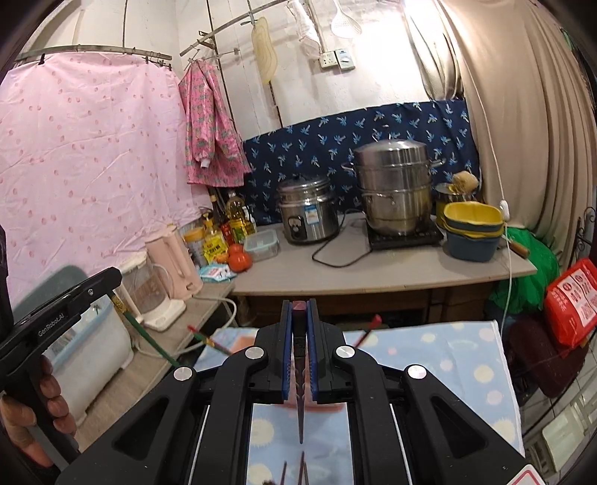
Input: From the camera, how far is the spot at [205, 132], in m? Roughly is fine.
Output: 0.94 m
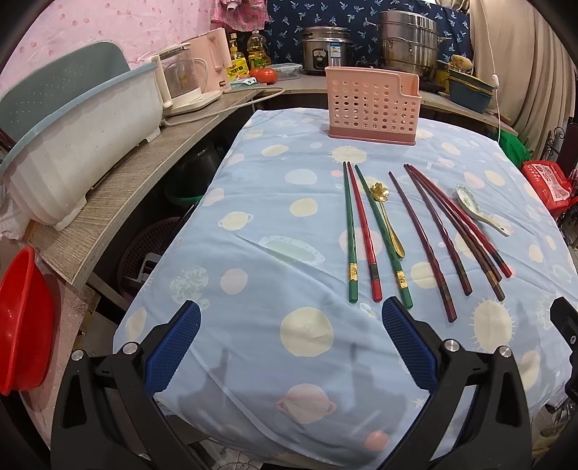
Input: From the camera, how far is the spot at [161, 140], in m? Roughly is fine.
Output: 0.39 m
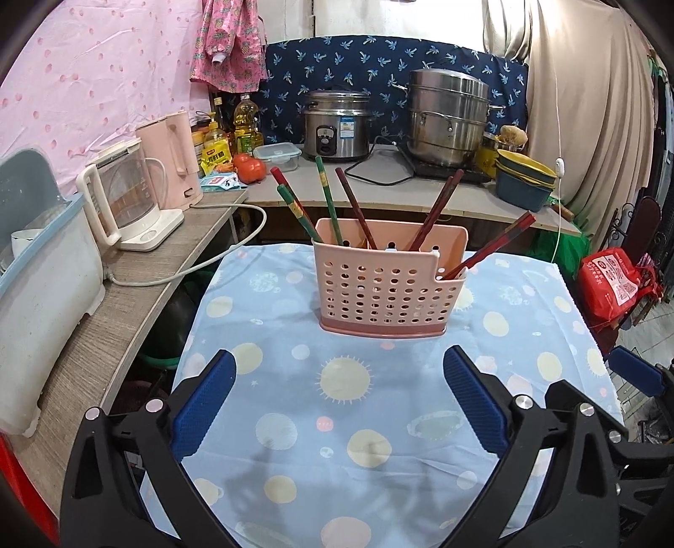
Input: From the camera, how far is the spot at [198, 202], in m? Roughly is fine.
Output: 0.58 m
